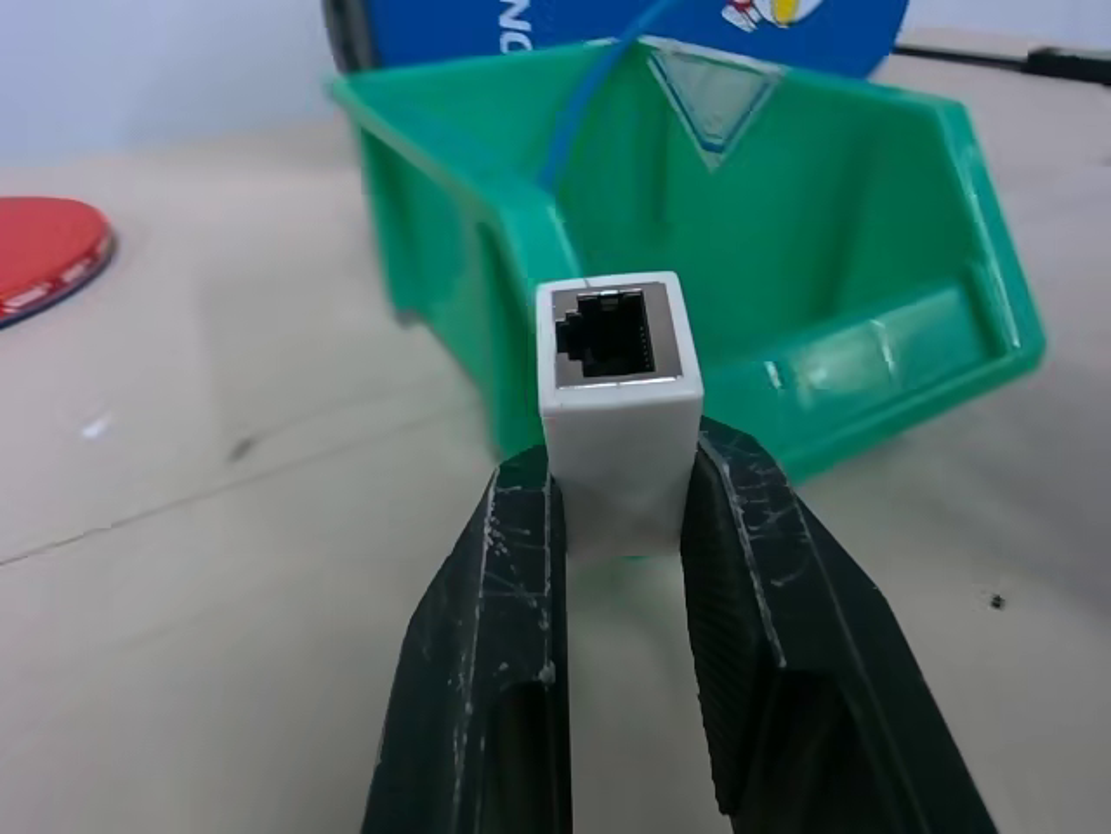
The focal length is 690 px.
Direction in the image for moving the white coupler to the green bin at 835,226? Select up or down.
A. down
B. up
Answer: B
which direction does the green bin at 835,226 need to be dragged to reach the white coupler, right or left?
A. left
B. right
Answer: A
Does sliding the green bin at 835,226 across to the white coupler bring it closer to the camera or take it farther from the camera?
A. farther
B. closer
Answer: B
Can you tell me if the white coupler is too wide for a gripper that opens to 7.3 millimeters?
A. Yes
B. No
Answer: A
